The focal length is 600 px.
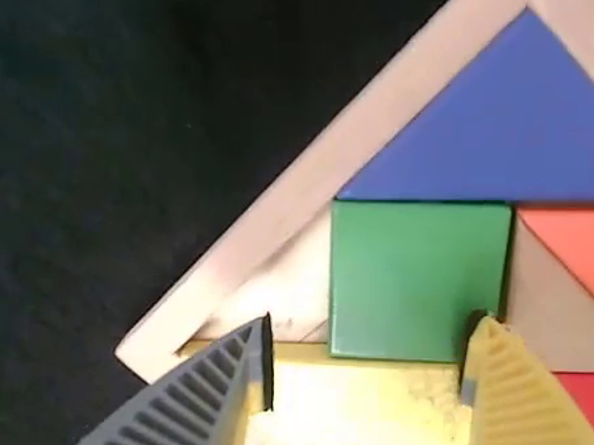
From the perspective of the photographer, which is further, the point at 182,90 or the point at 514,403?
the point at 182,90

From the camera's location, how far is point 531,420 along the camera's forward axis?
0.093 meters

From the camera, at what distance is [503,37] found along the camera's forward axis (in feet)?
0.347

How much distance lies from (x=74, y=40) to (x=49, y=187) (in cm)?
3.1

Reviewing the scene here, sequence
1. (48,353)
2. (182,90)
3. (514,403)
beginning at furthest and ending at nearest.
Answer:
1. (48,353)
2. (182,90)
3. (514,403)

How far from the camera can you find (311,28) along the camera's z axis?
113mm

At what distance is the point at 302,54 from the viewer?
0.114m

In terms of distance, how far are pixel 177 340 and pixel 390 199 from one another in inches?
2.18

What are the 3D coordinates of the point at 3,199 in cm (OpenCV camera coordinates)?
(-6.2, -0.5, 12.7)

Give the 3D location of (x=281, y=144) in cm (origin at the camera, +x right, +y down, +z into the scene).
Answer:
(-0.3, -1.6, 12.0)

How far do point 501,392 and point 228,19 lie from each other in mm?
82

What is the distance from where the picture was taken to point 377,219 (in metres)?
0.119

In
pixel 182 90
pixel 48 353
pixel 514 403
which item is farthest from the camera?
pixel 48 353

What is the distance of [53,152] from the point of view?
0.405ft

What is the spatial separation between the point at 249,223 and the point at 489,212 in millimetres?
47

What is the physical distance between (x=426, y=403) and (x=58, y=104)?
99mm

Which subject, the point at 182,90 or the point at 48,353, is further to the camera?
the point at 48,353

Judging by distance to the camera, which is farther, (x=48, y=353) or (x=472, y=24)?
(x=48, y=353)

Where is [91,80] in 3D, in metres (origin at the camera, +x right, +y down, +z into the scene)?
(-0.040, -0.027, 0.118)

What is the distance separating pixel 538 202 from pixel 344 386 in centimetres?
5.6

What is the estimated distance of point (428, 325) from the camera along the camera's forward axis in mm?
126

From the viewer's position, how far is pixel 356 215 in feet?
0.389

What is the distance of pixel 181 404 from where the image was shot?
98 millimetres
